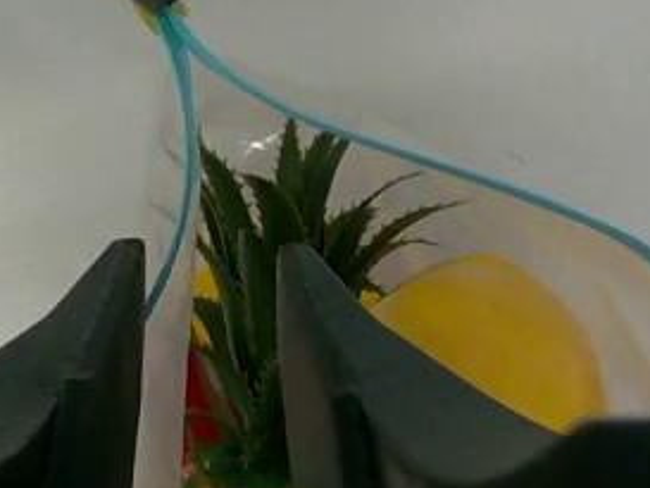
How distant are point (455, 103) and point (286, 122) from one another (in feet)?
0.25

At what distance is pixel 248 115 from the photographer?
0.38m

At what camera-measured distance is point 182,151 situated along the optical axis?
373 mm

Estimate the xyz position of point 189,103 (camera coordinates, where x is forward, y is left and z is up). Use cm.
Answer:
(37.4, 5.6, 5.8)

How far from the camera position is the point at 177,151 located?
1.223ft

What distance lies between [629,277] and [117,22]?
0.24 meters

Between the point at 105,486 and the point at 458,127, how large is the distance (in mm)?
325

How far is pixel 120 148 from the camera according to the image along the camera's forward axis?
0.37 m

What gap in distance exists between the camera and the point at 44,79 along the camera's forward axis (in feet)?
1.20

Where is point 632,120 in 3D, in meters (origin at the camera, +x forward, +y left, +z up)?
(0.421, -0.133, 0.055)

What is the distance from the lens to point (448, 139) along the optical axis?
1.317 ft

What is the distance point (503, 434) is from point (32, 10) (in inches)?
13.18

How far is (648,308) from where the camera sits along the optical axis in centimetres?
41.5

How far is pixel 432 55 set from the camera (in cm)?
40.3

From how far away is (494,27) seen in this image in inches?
16.16

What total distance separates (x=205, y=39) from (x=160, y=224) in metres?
0.08

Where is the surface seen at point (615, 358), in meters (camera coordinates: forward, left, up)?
(0.410, -0.119, -0.046)
